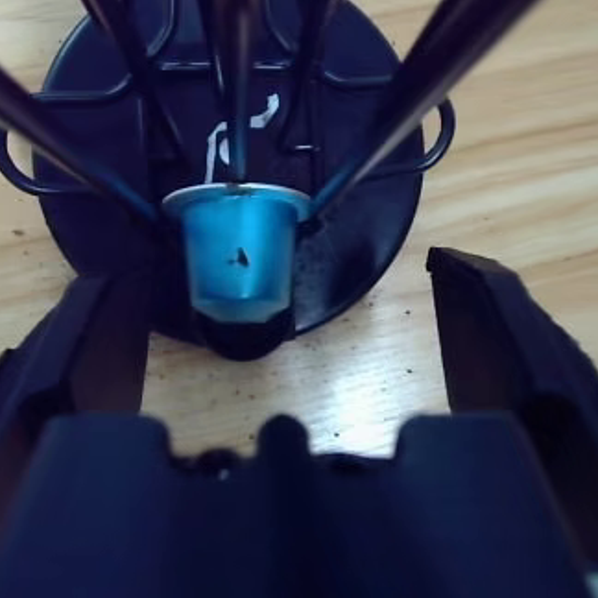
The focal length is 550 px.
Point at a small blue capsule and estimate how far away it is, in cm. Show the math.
Location: (239, 246)
Opposite edges: (236, 185), (236, 325)
Span in the image = 325 - 185 = 140 px
Actual span: about 3.3 cm
Depth = focal length * actual span / span in the image = 550 * 3.3 / 140 = 13.0 cm
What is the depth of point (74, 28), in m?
0.154
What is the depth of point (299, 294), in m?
0.159
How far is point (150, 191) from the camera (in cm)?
15.3
